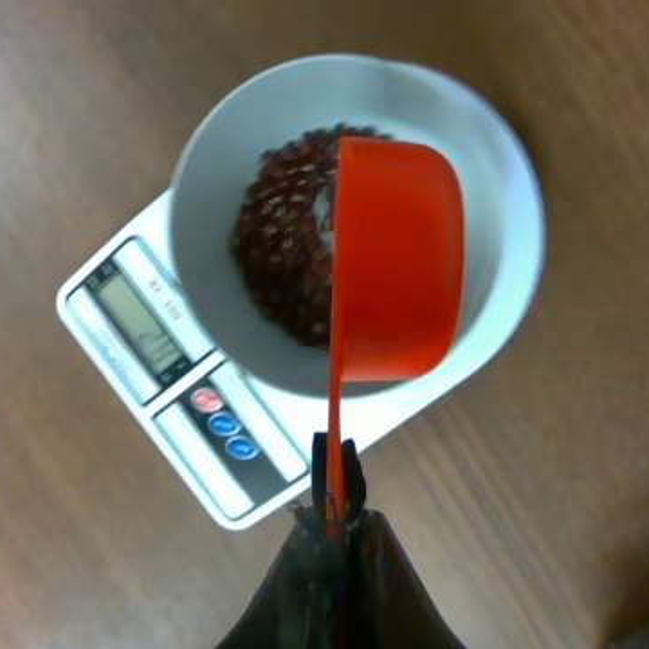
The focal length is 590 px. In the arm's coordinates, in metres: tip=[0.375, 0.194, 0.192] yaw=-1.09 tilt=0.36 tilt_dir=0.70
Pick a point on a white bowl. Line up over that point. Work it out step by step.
White bowl: pixel (321, 91)
Going straight down, the gripper lands at: (384, 362)
Error right in the picture ≈ -0.022 m
Error up in the picture ≈ 0.111 m
Picture right, in the arm's axes = (cos(yaw), sin(yaw)) = (cos(-1.09), sin(-1.09)) = (0.462, -0.887)
Picture up, in the arm's axes = (-sin(yaw), cos(yaw)) = (0.887, 0.462)
Move = error right × picture right + error up × picture up = -0.022 × (0.462, -0.887) + 0.111 × (0.887, 0.462) = (0.088, 0.071) m
New position = tip + move = (0.375, 0.194) + (0.088, 0.071) = (0.463, 0.265) m
Length of the move = √(0.088² + 0.071²) = 0.113 m
Lined up before the move (within 0.02 m)? 0.113 ≥ 0.02, so no
